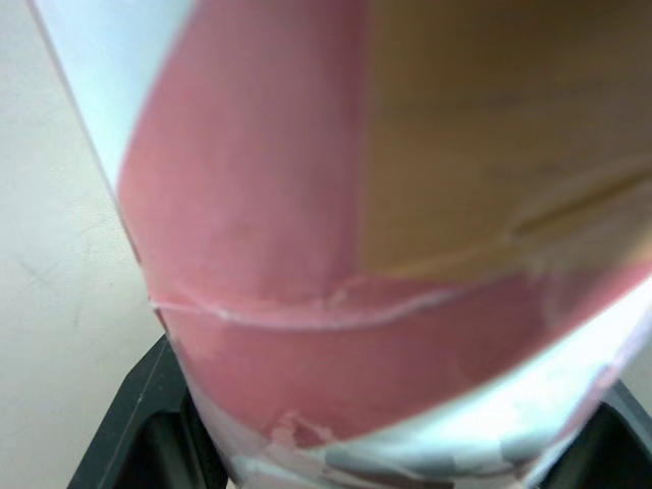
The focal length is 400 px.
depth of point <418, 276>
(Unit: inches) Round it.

about 3in

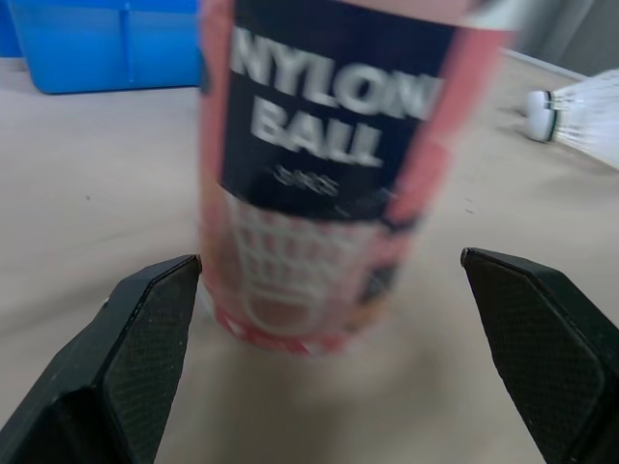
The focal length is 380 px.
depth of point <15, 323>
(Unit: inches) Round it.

about 4in

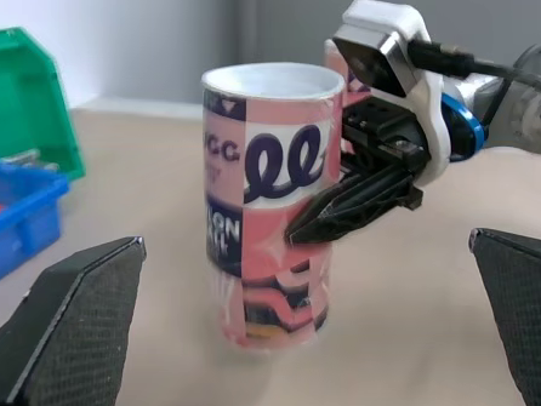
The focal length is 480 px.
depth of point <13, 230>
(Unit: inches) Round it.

about 16in

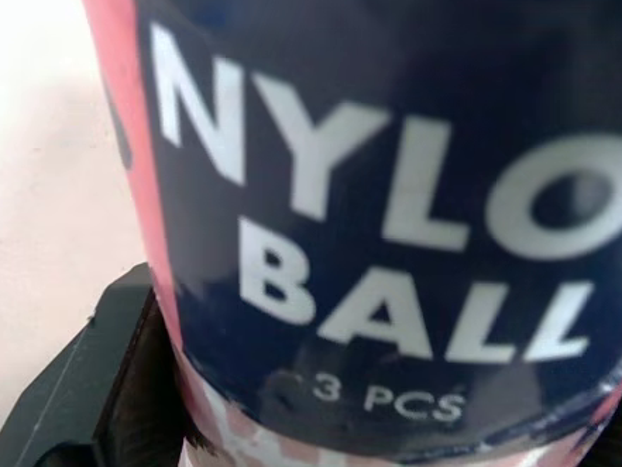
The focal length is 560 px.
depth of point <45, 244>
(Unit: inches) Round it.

about 5in

